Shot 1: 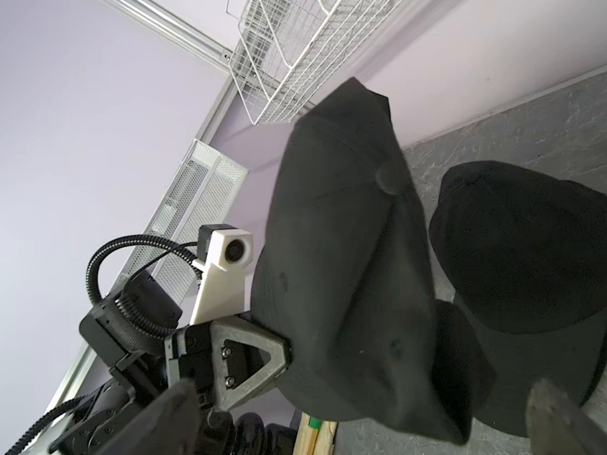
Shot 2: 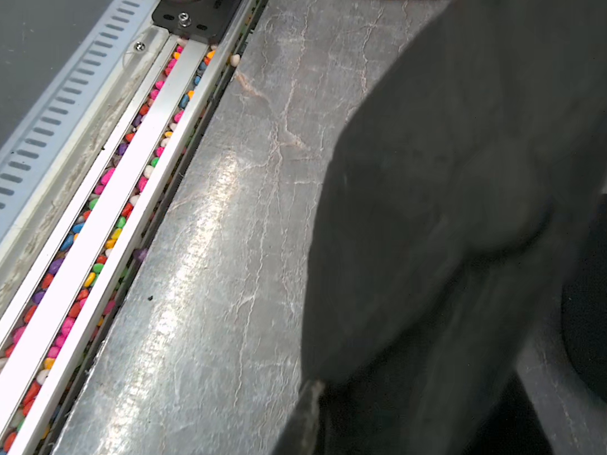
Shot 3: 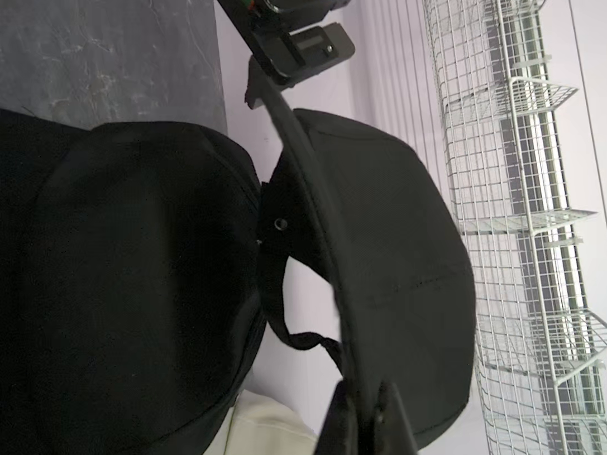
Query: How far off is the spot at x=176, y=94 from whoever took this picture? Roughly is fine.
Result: 15 inches.
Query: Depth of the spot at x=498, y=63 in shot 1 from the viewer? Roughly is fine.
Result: 18 inches.
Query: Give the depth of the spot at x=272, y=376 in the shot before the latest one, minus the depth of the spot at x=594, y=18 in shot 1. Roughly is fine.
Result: -2 inches.
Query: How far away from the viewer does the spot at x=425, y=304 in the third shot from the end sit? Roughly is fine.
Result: 6 inches.
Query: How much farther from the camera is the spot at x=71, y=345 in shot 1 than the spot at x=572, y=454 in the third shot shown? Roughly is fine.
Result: 13 inches.
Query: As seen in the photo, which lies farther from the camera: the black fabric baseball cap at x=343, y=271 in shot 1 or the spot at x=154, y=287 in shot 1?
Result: The spot at x=154, y=287 in shot 1.
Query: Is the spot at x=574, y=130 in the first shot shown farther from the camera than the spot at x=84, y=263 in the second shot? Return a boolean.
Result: True
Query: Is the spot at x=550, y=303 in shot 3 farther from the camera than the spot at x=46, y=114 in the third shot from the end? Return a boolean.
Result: False
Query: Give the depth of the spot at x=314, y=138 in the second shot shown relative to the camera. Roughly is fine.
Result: 14 inches.
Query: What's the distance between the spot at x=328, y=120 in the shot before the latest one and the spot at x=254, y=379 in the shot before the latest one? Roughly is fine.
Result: 9 inches.
